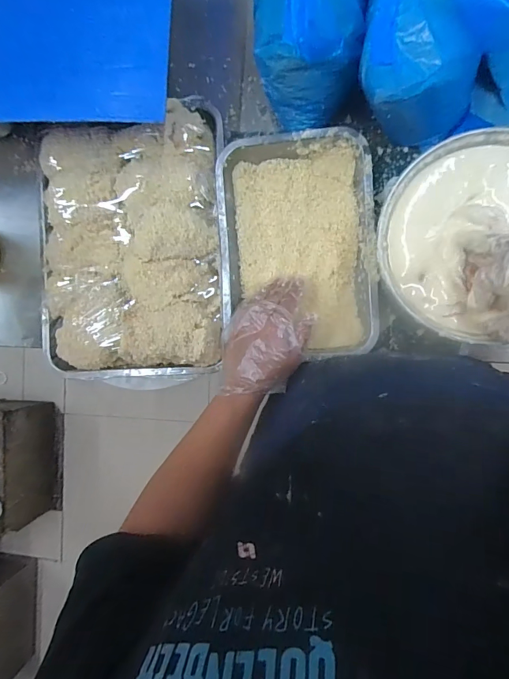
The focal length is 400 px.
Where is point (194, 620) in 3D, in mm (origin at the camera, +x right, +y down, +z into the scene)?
(-31, 145, 203)

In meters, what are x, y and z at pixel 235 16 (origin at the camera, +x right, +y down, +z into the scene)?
(-0.029, -0.485, 0.595)

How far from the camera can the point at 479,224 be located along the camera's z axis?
440 mm

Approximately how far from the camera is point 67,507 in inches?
59.99

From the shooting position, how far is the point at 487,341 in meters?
0.426

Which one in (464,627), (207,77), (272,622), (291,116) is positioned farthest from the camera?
(207,77)

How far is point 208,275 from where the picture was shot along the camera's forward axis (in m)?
0.545

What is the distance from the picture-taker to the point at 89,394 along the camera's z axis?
1522mm

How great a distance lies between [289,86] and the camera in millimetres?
505

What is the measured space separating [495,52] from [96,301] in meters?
0.610

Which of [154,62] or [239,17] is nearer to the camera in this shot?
[154,62]

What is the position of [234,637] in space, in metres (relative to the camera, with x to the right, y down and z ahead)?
(-0.009, 0.141, 0.187)

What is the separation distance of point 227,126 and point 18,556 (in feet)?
5.501

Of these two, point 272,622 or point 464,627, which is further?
point 464,627

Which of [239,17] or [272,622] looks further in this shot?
[239,17]

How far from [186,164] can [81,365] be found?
0.323 m

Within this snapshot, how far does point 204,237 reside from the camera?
1.743ft

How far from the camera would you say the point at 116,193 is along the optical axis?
1.822 feet

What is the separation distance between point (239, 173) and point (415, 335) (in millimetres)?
342

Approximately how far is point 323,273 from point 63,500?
1470 mm

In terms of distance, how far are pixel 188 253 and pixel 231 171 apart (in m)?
0.135

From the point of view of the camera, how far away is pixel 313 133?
527mm

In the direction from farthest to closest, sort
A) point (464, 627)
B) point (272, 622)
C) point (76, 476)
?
1. point (76, 476)
2. point (464, 627)
3. point (272, 622)
